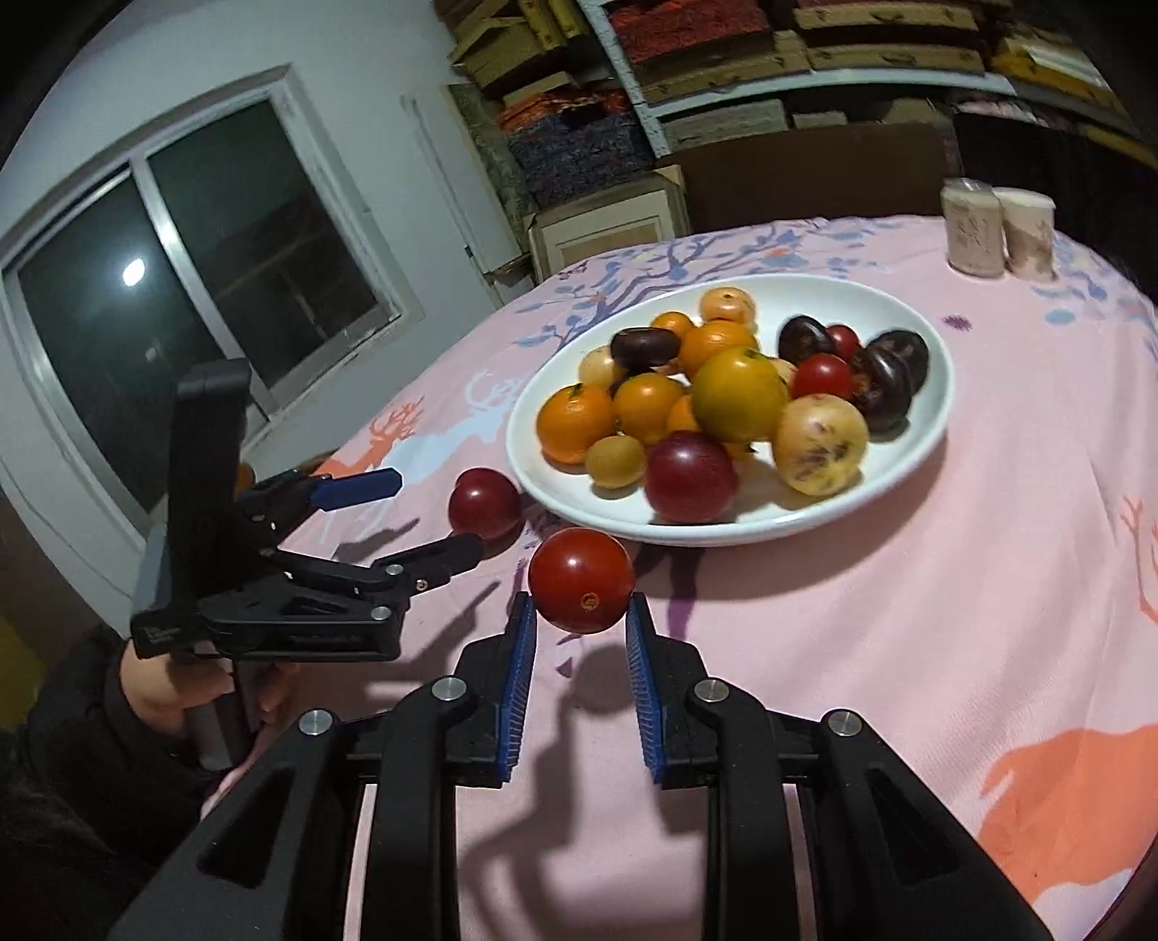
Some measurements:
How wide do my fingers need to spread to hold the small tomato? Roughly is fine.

~28 mm

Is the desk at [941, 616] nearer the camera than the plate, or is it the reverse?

the desk

